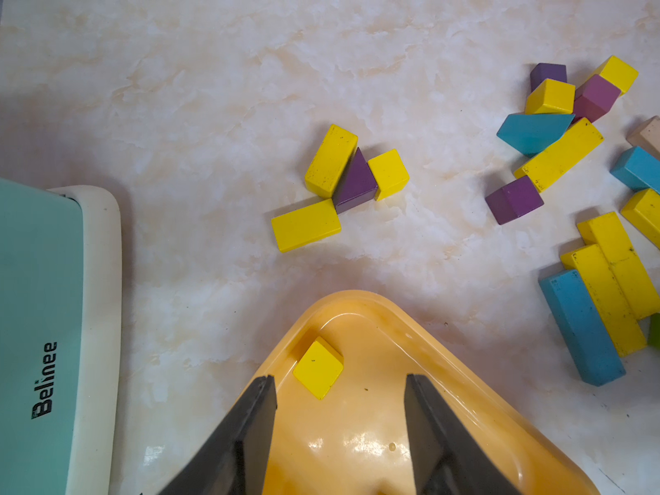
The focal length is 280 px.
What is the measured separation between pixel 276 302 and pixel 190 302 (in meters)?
0.079

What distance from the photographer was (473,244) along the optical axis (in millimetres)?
266

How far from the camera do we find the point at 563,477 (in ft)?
0.625

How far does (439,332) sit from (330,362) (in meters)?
0.107

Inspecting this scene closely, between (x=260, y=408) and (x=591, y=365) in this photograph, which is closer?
(x=260, y=408)

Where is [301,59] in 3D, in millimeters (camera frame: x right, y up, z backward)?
(-31, 192, -297)

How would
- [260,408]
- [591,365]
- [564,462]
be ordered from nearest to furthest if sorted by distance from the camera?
1. [260,408]
2. [564,462]
3. [591,365]

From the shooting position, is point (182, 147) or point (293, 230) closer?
point (293, 230)

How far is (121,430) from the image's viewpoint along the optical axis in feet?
0.800

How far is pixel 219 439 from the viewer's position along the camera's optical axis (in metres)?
0.067

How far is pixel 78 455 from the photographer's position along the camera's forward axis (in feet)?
0.679

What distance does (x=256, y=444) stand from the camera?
0.080 metres

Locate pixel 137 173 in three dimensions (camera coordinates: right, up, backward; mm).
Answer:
(-190, 69, -277)

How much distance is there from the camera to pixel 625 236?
0.826ft

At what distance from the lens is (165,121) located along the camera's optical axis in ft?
0.937

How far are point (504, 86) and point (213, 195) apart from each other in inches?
12.88

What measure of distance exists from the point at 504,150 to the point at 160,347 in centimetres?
37.8

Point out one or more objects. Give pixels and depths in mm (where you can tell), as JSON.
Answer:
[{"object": "mint toaster", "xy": [3, 321]}, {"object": "purple wedge", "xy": [354, 182], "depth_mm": 247}, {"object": "table", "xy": [238, 85], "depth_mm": 292}]
